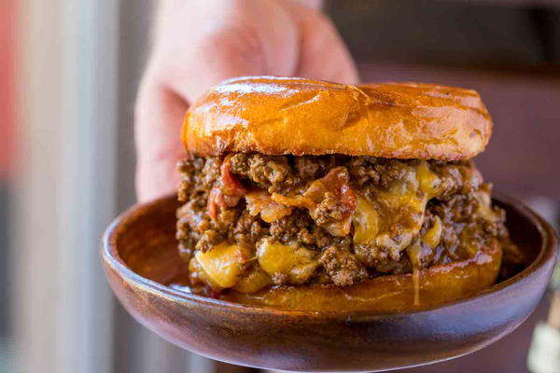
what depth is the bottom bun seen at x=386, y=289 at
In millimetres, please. The bottom bun seen at x=386, y=289 is at a depth of 348 mm.
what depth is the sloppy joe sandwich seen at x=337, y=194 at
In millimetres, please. The sloppy joe sandwich seen at x=337, y=194 is at a depth of 348 mm.
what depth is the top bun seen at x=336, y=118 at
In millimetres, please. The top bun seen at x=336, y=118 is at a depth of 337 mm.
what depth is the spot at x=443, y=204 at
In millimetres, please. The spot at x=443, y=204 is at a depth of 374 mm.
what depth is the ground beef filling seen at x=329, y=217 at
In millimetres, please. The ground beef filling seen at x=329, y=217 is at a depth of 344 mm.
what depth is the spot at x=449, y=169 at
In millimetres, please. The spot at x=449, y=169 is at a depth of 370 mm.
